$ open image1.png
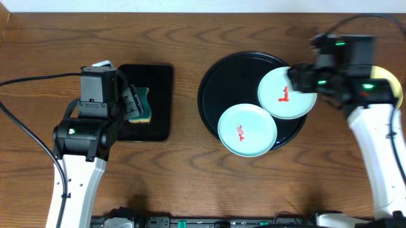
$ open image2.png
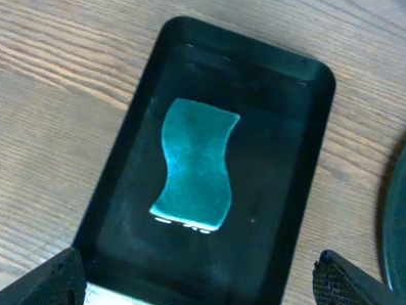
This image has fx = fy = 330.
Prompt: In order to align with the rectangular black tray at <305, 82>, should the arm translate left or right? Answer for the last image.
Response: right

